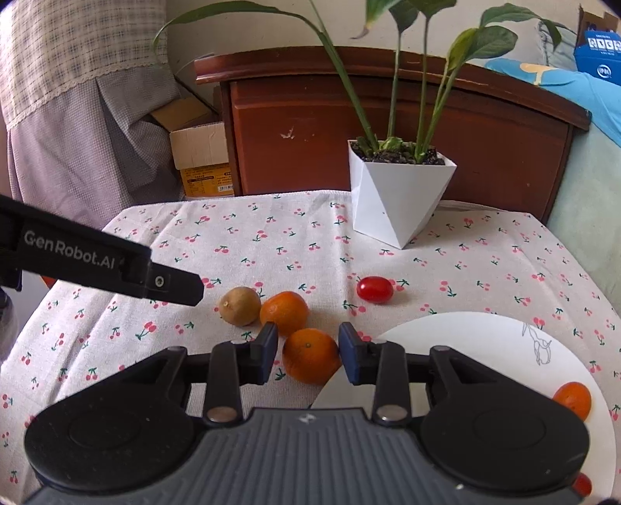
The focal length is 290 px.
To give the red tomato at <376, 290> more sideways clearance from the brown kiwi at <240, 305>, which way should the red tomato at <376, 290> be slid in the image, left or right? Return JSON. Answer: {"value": "right"}
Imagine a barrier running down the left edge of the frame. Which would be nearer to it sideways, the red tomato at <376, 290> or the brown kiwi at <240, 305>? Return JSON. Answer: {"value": "the brown kiwi"}
